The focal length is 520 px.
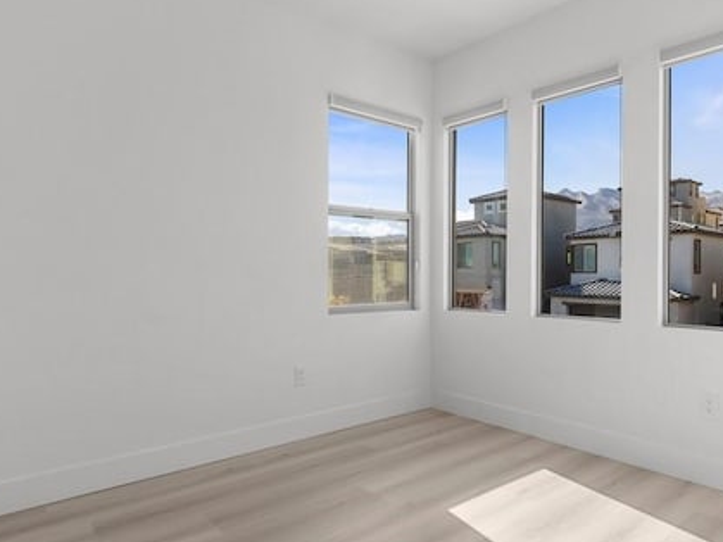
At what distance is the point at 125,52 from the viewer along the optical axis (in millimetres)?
2839

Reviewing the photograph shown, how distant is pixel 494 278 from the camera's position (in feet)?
13.2

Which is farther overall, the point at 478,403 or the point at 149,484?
the point at 478,403

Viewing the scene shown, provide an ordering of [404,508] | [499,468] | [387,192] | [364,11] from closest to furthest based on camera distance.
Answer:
[404,508] → [499,468] → [364,11] → [387,192]

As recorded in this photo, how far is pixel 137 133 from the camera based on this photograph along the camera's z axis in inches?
113

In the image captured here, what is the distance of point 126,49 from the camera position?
112 inches

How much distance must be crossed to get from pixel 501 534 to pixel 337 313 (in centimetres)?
197

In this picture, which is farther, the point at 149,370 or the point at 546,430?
the point at 546,430

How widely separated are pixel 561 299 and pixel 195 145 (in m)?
2.59

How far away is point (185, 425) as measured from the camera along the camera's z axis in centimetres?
306

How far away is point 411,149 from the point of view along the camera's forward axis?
4393mm

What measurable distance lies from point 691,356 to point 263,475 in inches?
97.6

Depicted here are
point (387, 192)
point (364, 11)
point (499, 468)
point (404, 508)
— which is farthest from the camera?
point (387, 192)

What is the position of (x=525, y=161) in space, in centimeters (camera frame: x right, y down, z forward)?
(117, -78, 375)

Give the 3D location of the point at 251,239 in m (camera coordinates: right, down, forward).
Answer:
(-0.71, -0.20, 3.35)

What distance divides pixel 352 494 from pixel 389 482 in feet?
0.83

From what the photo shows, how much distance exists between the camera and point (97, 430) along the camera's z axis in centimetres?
274

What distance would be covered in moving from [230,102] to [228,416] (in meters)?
1.96

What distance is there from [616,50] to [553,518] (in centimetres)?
272

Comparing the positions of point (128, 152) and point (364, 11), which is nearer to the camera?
point (128, 152)

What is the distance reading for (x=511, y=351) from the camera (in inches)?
150

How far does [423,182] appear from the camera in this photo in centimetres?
440

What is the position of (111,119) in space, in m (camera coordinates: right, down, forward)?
(-1.34, -0.80, 2.79)
